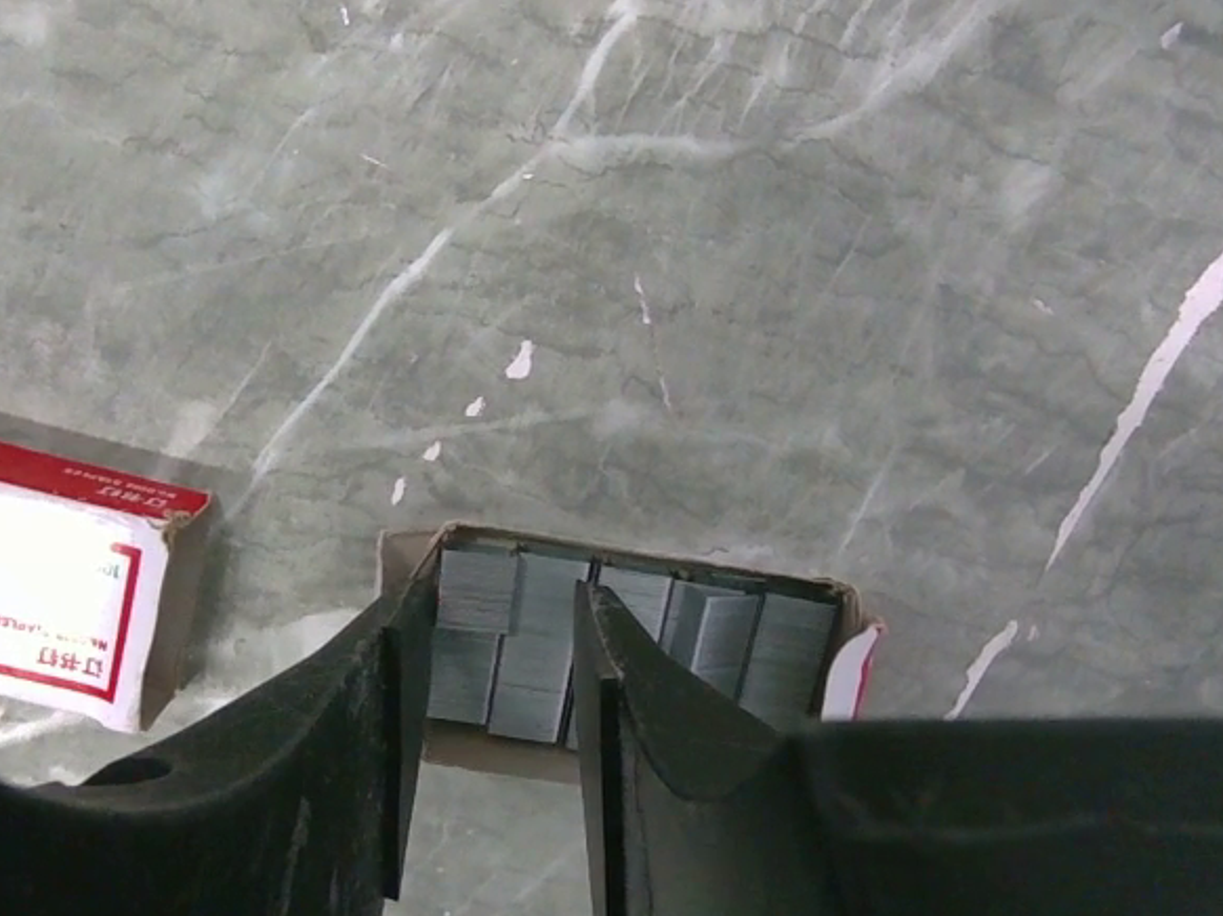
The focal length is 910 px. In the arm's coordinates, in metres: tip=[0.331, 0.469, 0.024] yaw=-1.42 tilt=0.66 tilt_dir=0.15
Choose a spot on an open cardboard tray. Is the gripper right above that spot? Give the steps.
Open cardboard tray: at (839, 633)
Where the gripper would land: (502, 588)
Gap right in the picture ≈ 0.058 m
Gap up in the picture ≈ -0.008 m
Picture right, in the arm's axes = (cos(yaw), sin(yaw)) = (cos(-1.42), sin(-1.42)) = (0.150, -0.989)
Picture up, in the arm's axes = (-sin(yaw), cos(yaw)) = (0.989, 0.150)
Move = gap right × picture right + gap up × picture up = 0.058 × (0.150, -0.989) + (-0.008) × (0.989, 0.150) = (0.001, -0.059) m
New position = tip + move = (0.331, 0.469) + (0.001, -0.059) = (0.332, 0.410) m
Distance to move = √(0.001² + (-0.059)²) = 0.059 m
Lined up (within 0.02 m)? 0.059 ≥ 0.02, so no
